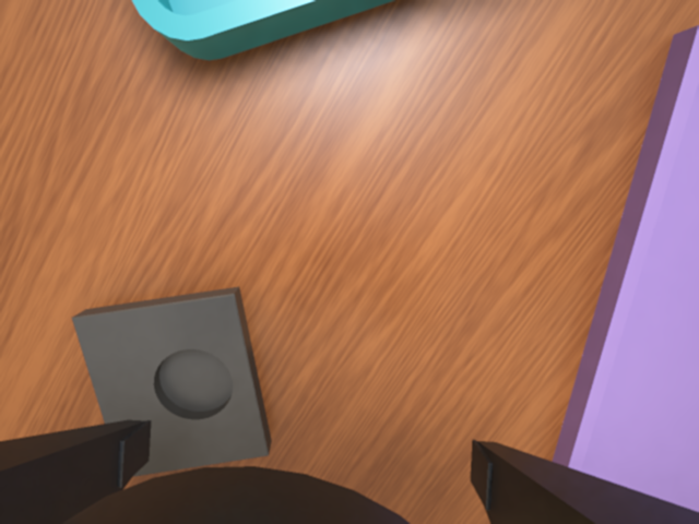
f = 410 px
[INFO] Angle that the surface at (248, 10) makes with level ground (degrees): 0°
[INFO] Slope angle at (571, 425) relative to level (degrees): 90°
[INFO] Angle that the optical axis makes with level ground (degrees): 77°
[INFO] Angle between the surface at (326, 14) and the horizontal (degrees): 90°
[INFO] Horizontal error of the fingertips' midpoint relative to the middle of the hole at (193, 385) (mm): 47 mm
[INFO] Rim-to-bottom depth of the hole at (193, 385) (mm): 6 mm
